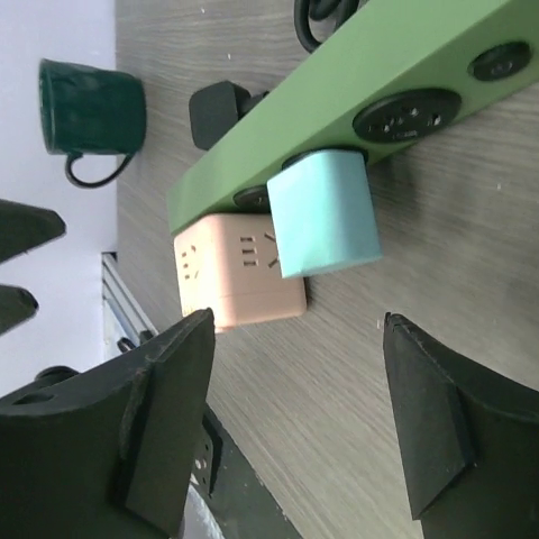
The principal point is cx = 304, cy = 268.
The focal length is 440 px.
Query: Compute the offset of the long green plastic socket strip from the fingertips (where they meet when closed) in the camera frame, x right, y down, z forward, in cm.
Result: 2.9, -8.1, -2.6
